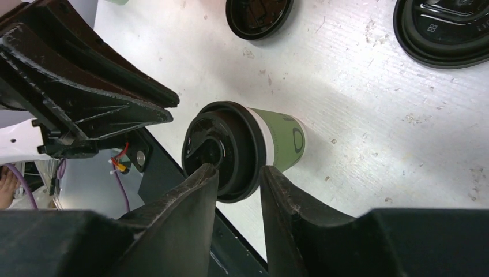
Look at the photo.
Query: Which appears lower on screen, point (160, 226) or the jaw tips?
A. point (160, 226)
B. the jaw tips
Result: A
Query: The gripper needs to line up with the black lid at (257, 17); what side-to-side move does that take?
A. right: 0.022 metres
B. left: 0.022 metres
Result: A
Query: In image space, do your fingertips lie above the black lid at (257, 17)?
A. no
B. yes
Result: A
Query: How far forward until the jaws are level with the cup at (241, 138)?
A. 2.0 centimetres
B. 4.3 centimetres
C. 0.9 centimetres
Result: B
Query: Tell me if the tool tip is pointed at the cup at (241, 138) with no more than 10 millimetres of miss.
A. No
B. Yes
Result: A
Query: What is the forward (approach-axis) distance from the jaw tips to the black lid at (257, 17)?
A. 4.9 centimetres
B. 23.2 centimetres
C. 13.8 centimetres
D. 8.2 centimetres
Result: B
